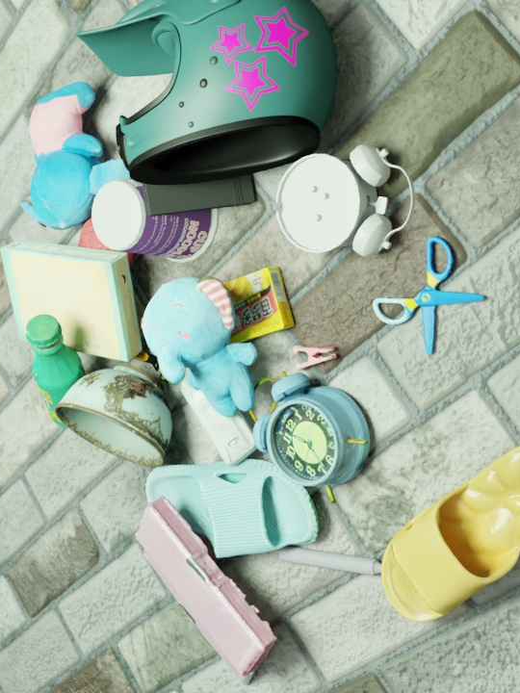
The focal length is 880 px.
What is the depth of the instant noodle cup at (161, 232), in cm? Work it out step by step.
Edges: (91, 209), (214, 232)
Real span across the view ≈ 15.5 cm
Span in pixels = √((214 − 91)² + (232 − 209)²) = 125 px
Distance = focal length × real span / span in pixels = 880 × 15.5 / 125 = 109.1 cm
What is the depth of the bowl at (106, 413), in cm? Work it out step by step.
Edges: (55, 413), (170, 413)
Real span across the view ≈ 15.1 cm
Span in pixels = 170 − 55 = 115 px
Distance = focal length × real span / span in pixels = 880 × 15.1 / 115 = 115.5 cm
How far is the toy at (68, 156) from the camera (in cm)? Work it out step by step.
Edges: (74, 82), (74, 227)
Real span across the view ≈ 19.4 cm
Span in pixels = 227 − 82 = 145 px
Distance = focal length × real span / span in pixels = 880 × 19.4 / 145 = 117.7 cm
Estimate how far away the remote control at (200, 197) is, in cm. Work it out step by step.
Edges: (144, 199), (255, 189)
Real span across the view ≈ 13.1 cm
Span in pixels = √((255 − 144)² + (199 − 189)²) = 111 px
Distance = focal length × real span / span in pixels = 880 × 13.1 / 111 = 103.9 cm
